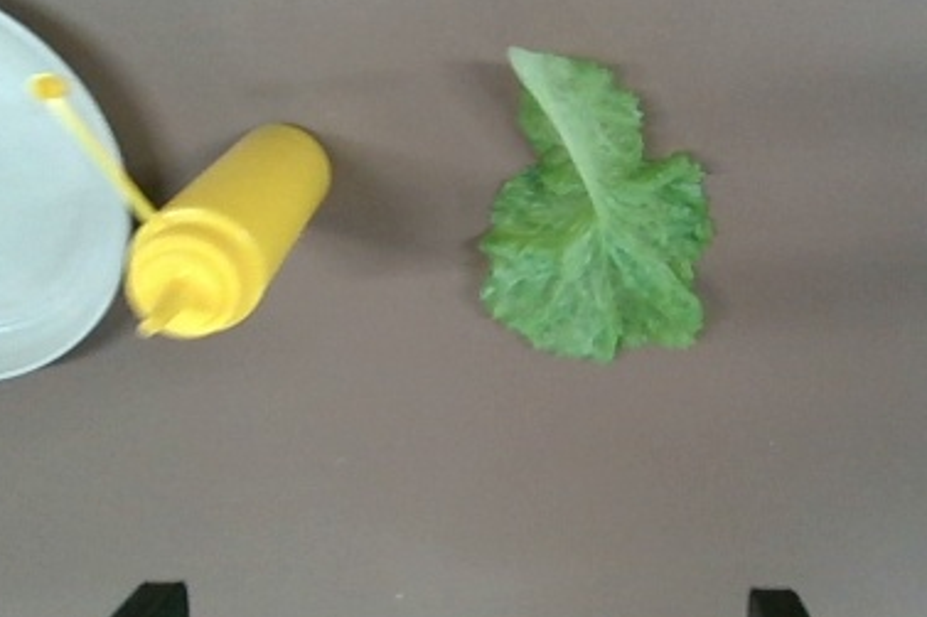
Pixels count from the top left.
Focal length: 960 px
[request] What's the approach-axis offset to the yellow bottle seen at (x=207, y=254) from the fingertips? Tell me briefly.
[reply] It's 16.5cm.
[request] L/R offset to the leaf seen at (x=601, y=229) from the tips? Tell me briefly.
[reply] It comes to 4.3cm right.
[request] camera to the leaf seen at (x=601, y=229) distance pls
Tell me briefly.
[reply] 45.1cm from the camera.
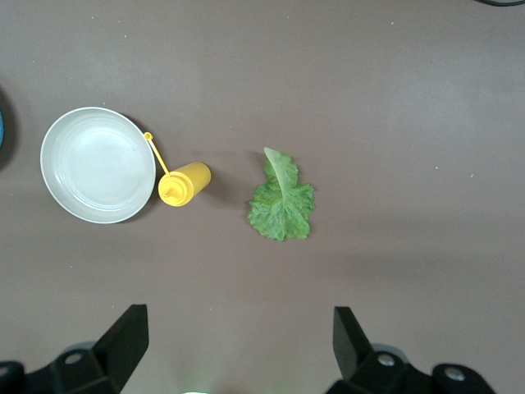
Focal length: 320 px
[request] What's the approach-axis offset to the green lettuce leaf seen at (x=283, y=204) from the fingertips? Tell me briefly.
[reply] It's 38.4cm.
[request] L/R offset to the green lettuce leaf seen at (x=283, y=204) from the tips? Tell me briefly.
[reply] It comes to 4.7cm right.
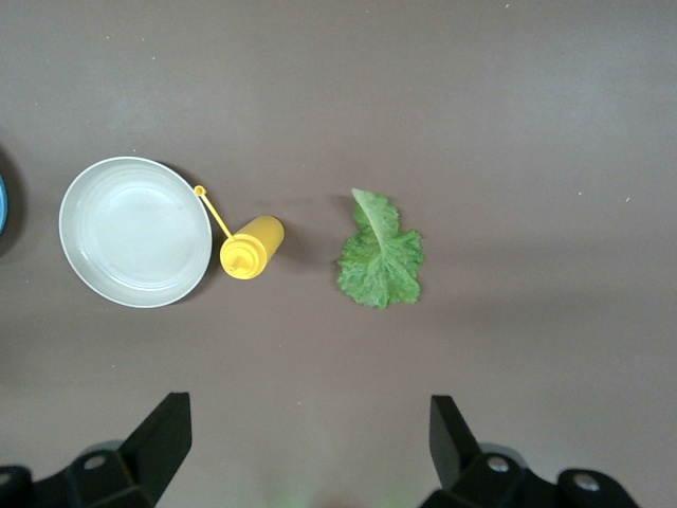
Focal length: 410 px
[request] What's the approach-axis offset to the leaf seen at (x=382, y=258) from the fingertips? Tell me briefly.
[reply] It's 37.2cm.
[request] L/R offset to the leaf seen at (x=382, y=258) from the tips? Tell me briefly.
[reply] It comes to 6.8cm right.
